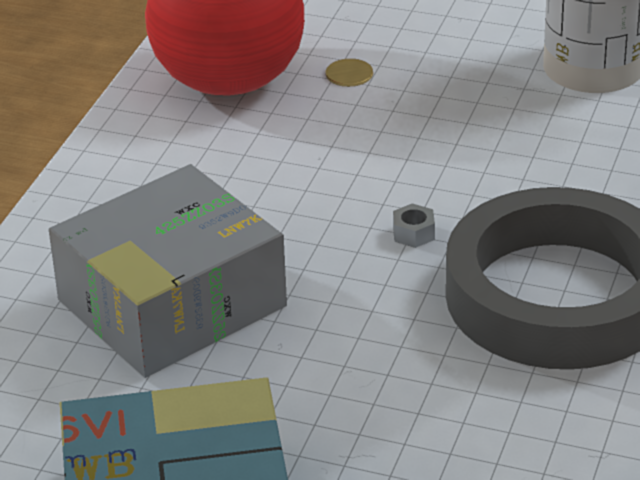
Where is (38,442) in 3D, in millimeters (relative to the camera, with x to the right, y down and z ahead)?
(-119, 86, 847)

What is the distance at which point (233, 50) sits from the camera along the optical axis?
3.317 ft

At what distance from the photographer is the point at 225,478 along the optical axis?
0.771 metres

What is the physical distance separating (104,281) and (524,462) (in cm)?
19.7

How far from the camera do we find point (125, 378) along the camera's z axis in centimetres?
87.8

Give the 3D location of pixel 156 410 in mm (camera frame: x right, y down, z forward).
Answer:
(-66, 68, 803)

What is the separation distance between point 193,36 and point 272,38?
0.132 ft

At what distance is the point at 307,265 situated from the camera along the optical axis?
0.939 meters

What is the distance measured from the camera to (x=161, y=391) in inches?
31.98

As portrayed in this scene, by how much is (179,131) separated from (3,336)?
17.6 centimetres

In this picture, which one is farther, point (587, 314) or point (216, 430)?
point (587, 314)

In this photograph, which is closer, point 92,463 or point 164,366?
point 92,463

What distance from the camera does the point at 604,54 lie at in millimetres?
1035

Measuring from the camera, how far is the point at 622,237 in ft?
3.030

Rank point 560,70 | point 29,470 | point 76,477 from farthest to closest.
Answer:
point 560,70
point 29,470
point 76,477

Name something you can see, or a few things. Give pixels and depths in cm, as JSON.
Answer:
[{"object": "box", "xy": [168, 268], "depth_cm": 87.1}, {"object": "nut", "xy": [413, 225], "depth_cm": 94.5}]

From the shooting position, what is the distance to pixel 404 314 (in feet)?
2.980

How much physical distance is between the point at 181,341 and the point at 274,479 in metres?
0.128
